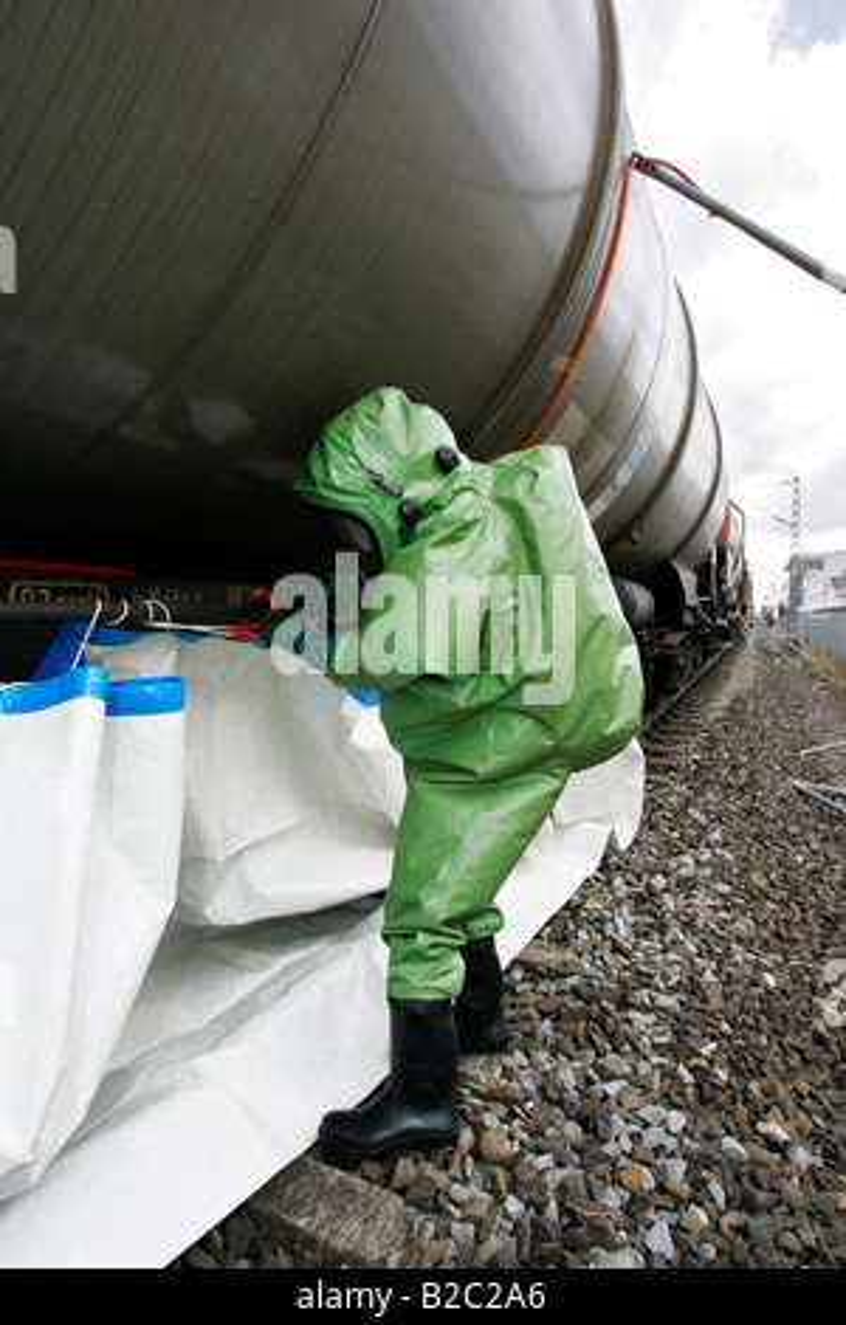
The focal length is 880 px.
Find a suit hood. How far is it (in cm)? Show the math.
Pixel: (382, 466)
Opposite edges: (314, 506), (446, 424)
Size in the image = √((446 - 314)² + (506 - 424)²) = 155 px
Actual size ≈ 34.7 cm
Depth = focal length × actual size / size in the image = 880 × 34.7 / 155 = 197.0 cm
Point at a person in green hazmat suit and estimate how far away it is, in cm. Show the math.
Pixel: (463, 711)
Opposite edges: (446, 424), (446, 1140)
Size in the image = 1140 - 424 = 716 px
Actual size ≈ 161.0 cm
Depth = focal length × actual size / size in the image = 880 × 161.0 / 716 = 197.9 cm
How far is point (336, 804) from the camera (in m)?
2.687
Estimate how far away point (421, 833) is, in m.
2.002
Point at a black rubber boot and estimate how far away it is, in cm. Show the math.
Pixel: (407, 1086)
Opposite edges: (368, 1154), (449, 1002)
Size in the image = √((449 - 368)² + (1154 - 1002)²) = 172 px
Actual size ≈ 37.9 cm
Depth = focal length × actual size / size in the image = 880 × 37.9 / 172 = 193.9 cm
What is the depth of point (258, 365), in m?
1.933
